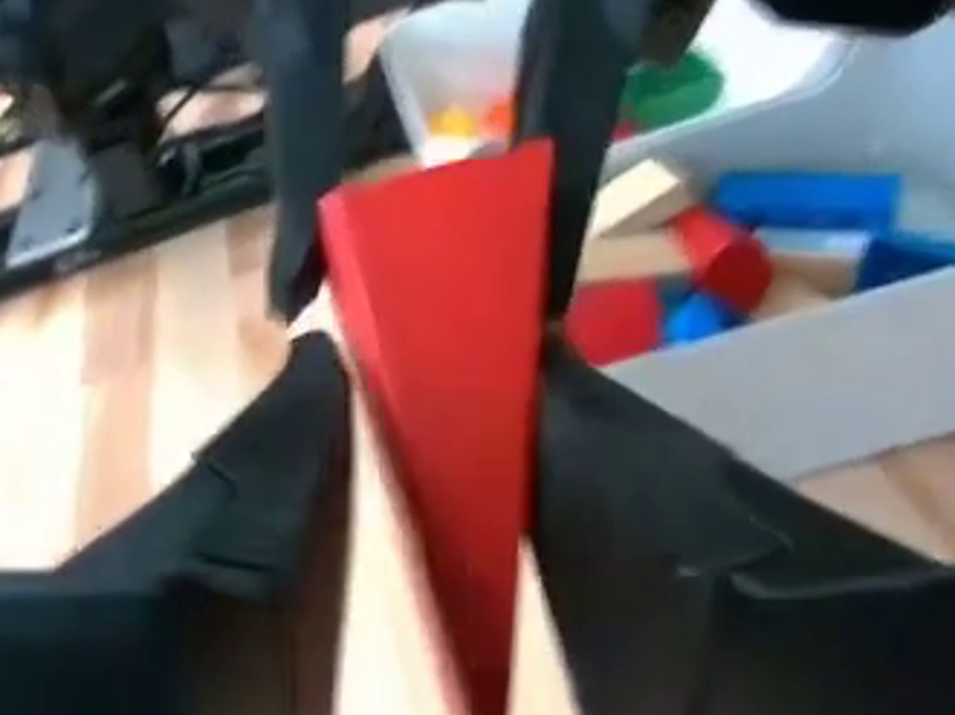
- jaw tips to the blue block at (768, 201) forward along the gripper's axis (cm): 25
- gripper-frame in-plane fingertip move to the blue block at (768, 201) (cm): 15 right, 6 down
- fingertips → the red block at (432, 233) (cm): 2
